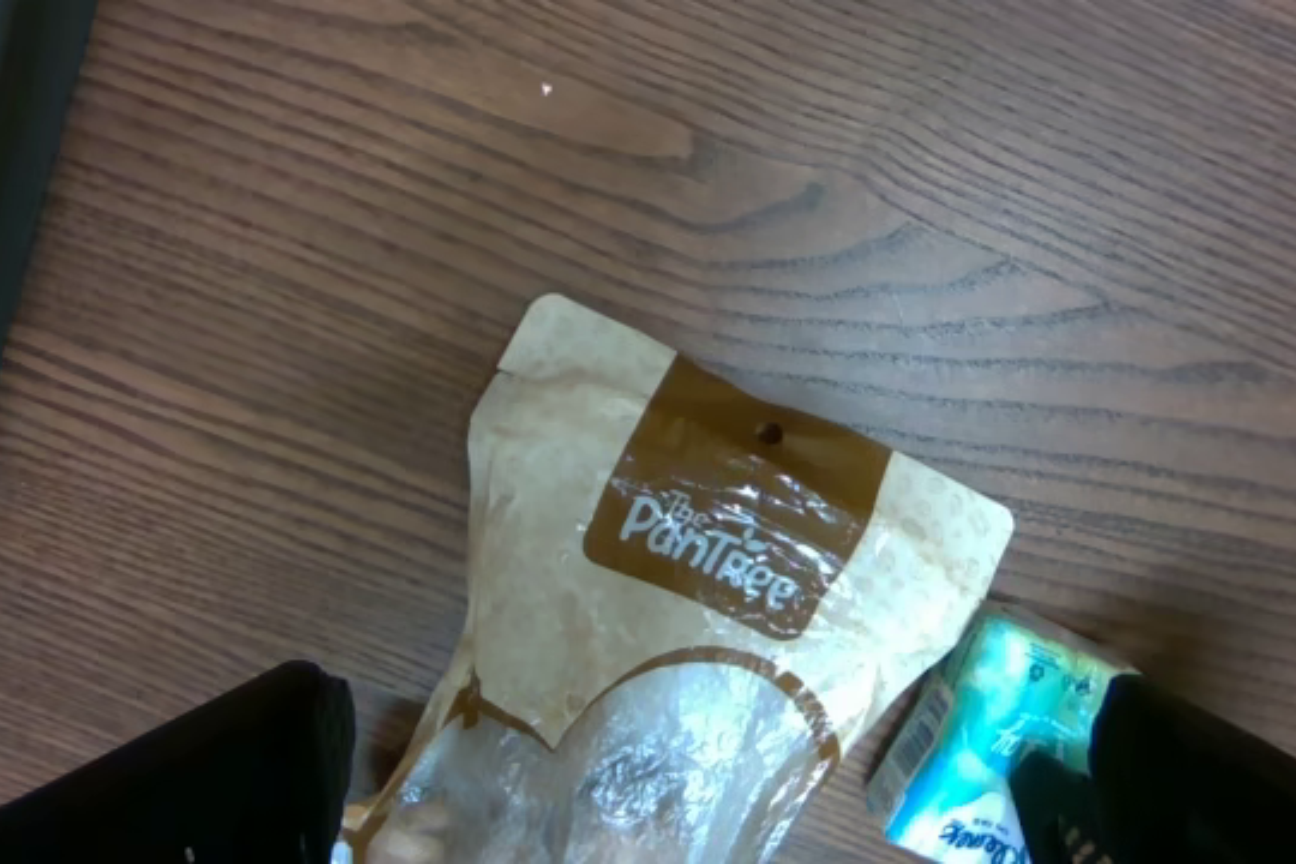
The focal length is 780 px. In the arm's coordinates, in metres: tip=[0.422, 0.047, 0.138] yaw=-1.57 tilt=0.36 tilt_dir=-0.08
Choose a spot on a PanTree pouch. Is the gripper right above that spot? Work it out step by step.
PanTree pouch: pixel (730, 565)
Where the gripper would land: (700, 514)
Gap right in the image ≈ 0.008 m
Gap up in the image ≈ -0.015 m
Image right, in the arm's axes = (cos(yaw), sin(yaw)) = (cos(-1.57), sin(-1.57)) = (0.001, -1.000)
Image up, in the arm's axes = (-sin(yaw), cos(yaw)) = (1.000, 0.001)
Move = gap right × image right + gap up × image up = 0.008 × (0.001, -1.000) + (-0.015) × (1.000, 0.001) = (-0.015, -0.008) m
Target = tip + move = (0.422, 0.047) + (-0.015, -0.008) = (0.407, 0.039) m
Distance to move = √((-0.015)² + (-0.008)²) = 0.017 m
Lined up (within 0.02 m)? 0.017 < 0.02, so yes
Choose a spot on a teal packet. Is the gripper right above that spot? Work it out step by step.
Teal packet: pixel (1014, 692)
Where the gripper would land: (700, 514)
Gap right in the image ≈ 0.088 m
Gap up in the image ≈ -0.050 m
Image right, in the arm's axes = (cos(yaw), sin(yaw)) = (cos(-1.57), sin(-1.57)) = (0.001, -1.000)
Image up, in the arm's axes = (-sin(yaw), cos(yaw)) = (1.000, 0.001)
Move = gap right × image right + gap up × image up = 0.088 × (0.001, -1.000) + (-0.050) × (1.000, 0.001) = (-0.050, -0.088) m
Target = tip + move = (0.422, 0.047) + (-0.050, -0.088) = (0.372, -0.041) m
Distance to move = √((-0.050)² + (-0.088)²) = 0.101 m
Lined up (within 0.02 m)? 0.101 ≥ 0.02, so no
